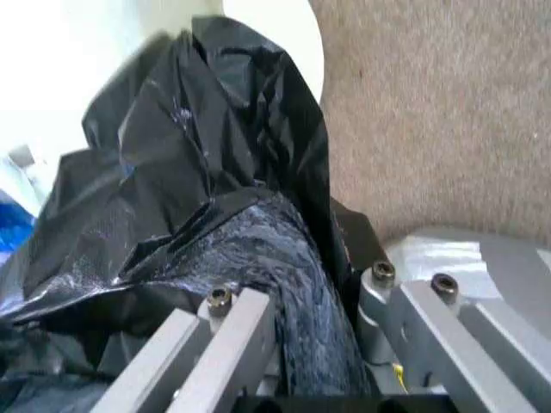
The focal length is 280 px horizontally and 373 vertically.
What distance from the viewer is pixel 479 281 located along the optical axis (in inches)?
9.81

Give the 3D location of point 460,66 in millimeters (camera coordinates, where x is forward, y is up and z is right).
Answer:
(323, 125, 219)

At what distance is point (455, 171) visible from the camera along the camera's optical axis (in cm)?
34.8

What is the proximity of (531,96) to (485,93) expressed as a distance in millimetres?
42

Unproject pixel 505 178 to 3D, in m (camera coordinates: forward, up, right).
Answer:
(0.327, 0.027, 0.276)

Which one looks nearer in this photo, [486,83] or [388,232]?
[486,83]

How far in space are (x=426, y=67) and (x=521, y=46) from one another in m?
0.089

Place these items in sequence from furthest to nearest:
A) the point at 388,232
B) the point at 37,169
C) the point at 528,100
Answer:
the point at 37,169 > the point at 388,232 > the point at 528,100

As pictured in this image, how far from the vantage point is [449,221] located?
0.364 metres

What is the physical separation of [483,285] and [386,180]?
0.542 ft

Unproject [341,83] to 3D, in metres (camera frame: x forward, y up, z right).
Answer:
(0.385, 0.131, 0.094)

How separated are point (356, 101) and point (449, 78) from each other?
11.0 cm

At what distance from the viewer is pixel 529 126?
12.13 inches

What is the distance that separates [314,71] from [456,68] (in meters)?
0.170

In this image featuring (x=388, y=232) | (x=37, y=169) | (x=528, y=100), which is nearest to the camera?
(x=528, y=100)

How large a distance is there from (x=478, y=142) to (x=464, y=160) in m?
0.021

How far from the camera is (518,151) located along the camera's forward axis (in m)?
0.316

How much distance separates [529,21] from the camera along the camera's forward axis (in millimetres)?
290

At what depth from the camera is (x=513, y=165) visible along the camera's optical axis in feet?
1.054

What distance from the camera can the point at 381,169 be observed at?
387mm

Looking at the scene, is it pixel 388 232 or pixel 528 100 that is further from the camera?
pixel 388 232

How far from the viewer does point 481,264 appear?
0.867ft

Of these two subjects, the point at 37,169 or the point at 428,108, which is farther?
the point at 37,169
